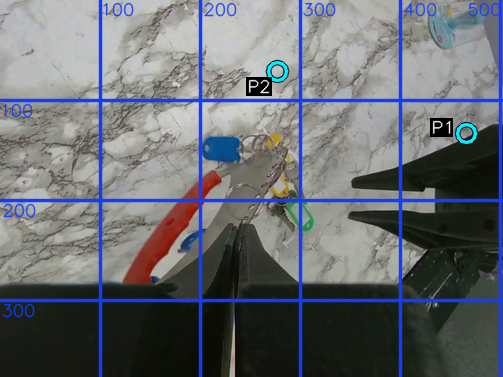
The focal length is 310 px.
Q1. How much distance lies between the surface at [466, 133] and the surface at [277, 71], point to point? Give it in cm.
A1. 41.8

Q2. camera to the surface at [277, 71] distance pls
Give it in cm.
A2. 38.2

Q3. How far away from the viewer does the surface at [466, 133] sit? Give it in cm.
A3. 57.3

